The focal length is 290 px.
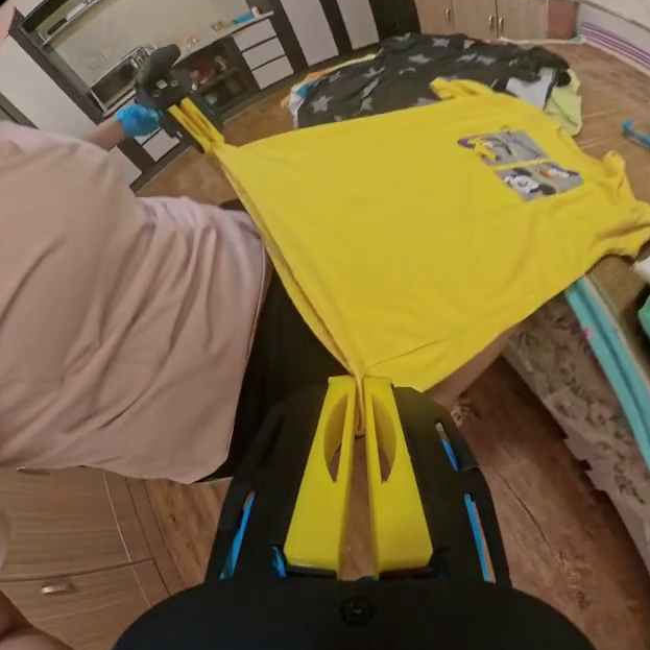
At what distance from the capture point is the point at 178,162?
8.208 feet

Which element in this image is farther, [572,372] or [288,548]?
[572,372]

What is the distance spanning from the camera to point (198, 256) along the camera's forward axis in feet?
0.949

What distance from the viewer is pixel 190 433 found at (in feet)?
0.900

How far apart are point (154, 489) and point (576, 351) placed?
159.7 centimetres

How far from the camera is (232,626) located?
0.107 feet

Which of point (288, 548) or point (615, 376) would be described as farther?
point (615, 376)

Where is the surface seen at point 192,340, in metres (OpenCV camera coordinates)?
(-0.125, 0.011, 0.262)

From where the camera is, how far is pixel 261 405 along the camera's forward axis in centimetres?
30.2

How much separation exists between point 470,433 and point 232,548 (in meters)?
0.896

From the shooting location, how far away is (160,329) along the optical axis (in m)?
0.246

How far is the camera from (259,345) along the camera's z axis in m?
0.310

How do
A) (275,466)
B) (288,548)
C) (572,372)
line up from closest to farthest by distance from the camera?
(288,548)
(275,466)
(572,372)

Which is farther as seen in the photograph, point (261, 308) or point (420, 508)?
point (261, 308)

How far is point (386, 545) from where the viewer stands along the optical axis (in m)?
0.052

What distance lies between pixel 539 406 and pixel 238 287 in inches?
35.85

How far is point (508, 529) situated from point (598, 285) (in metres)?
0.737

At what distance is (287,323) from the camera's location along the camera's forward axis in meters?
0.316

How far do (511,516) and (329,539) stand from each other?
3.062ft

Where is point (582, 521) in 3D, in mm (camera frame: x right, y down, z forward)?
(787, 561, 524)

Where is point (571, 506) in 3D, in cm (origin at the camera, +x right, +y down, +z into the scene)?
(74.6, 51.6, 56.1)

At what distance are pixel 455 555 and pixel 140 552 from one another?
141.6 cm

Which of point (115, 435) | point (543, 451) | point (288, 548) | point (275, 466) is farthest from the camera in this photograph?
point (543, 451)
